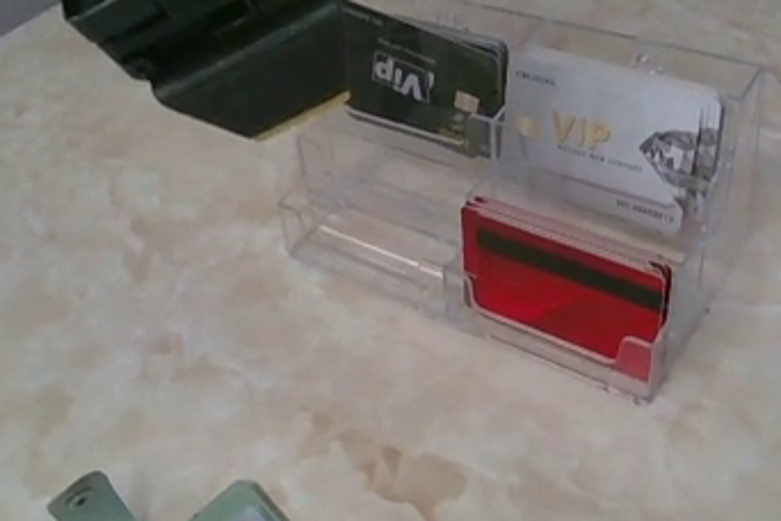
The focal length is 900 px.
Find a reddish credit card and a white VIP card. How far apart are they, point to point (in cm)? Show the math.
Reddish credit card: at (540, 282), depth ≈ 36.7 cm
White VIP card: at (631, 138), depth ≈ 35.5 cm
Offset across the image ≈ 6.7 cm
Depth offset = 36.7 - 35.5 = 1.2 cm
Total distance = sqrt(offset across the image^2 + depth offset^2) = sqrt(6.7^2 + 1.2^2) = 6.8 cm
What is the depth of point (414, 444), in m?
0.363
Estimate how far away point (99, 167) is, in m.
0.529
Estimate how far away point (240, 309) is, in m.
0.431
